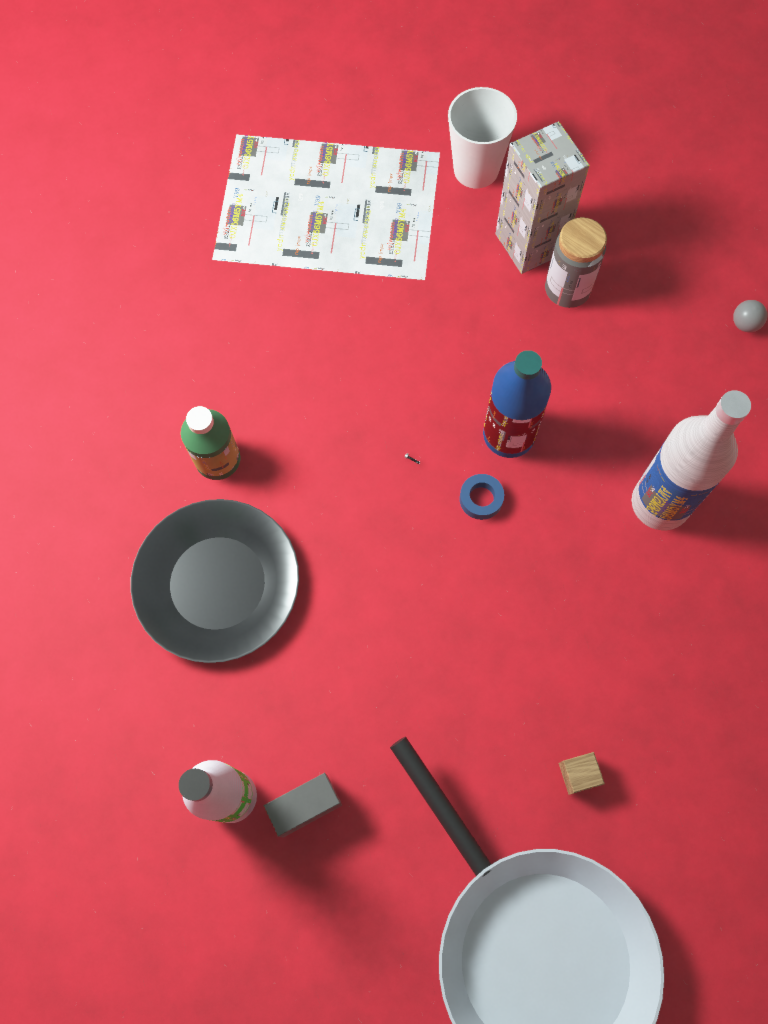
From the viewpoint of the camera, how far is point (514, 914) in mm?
1148

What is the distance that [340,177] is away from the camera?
1.462m

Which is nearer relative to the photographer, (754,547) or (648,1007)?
(648,1007)

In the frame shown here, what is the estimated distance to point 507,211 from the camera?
1.352m

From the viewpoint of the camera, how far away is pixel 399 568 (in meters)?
1.280

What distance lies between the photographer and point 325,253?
1423mm

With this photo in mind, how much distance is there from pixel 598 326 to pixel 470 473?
0.277 m

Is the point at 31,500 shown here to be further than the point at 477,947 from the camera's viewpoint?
Yes

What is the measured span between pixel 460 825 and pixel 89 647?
0.496 meters

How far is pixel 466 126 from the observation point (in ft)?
4.668

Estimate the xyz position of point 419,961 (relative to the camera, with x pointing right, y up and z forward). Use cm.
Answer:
(3.9, -50.0, 113.8)

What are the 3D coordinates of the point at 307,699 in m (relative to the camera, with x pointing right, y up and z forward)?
(-0.092, -0.226, 1.230)

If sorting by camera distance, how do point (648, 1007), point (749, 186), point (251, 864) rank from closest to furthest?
point (648, 1007) < point (251, 864) < point (749, 186)

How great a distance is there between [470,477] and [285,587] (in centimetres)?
27.1

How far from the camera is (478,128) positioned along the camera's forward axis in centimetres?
143.2

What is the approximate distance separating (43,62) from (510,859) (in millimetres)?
1305

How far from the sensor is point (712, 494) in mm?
1306
